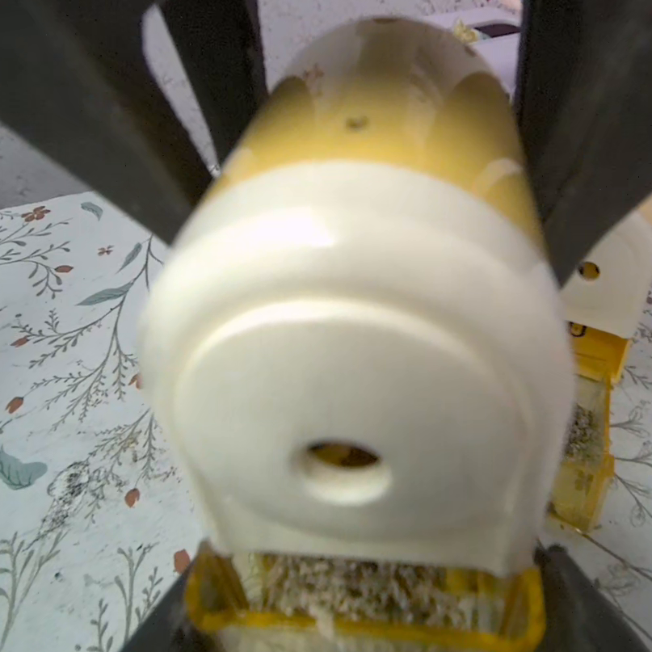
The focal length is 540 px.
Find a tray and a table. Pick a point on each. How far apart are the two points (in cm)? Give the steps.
Tray: pixel (370, 649), depth ≈ 7.3 cm
Table: pixel (35, 474), depth ≈ 22.3 cm
Gap in the image plane ≈ 14.4 cm
Depth gap = 22.3 − 7.3 = 15.0 cm
Distance = √(gap in the image plane² + depth gap²) = √(14.4² + 15.0²) = 20.8 cm
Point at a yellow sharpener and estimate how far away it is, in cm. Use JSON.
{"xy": [351, 322], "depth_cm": 4.6}
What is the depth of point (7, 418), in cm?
24.5
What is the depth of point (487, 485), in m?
0.057
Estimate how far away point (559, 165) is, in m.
0.067
